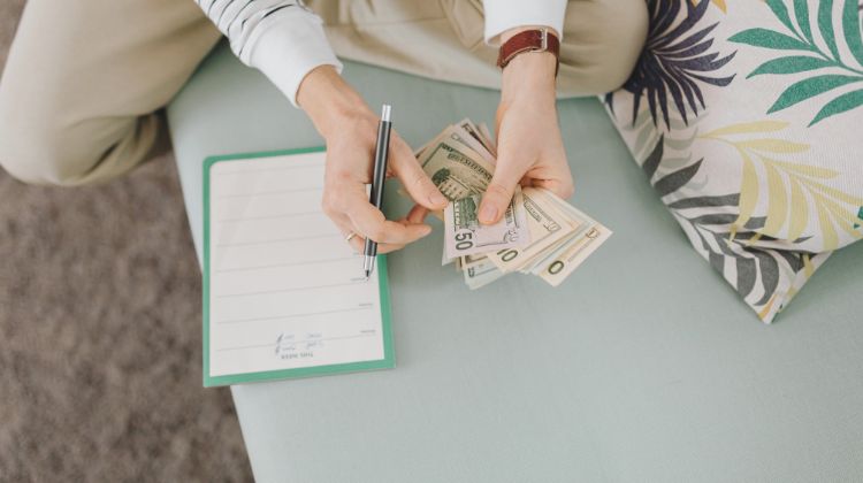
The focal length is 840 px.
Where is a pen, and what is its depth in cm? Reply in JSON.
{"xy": [379, 184], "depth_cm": 65.1}
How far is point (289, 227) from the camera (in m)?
0.734
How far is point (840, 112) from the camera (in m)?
0.631
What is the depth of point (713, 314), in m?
0.718
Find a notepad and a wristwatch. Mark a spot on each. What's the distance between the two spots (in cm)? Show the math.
Notepad: at (284, 277), depth ≈ 71.5 cm
Wristwatch: at (529, 46), depth ≈ 68.2 cm
Offset across the image ≈ 27.8 cm
Depth offset = 71.5 - 68.2 = 3.3 cm
Distance = sqrt(offset across the image^2 + depth offset^2) = sqrt(27.8^2 + 3.3^2) = 28.0 cm
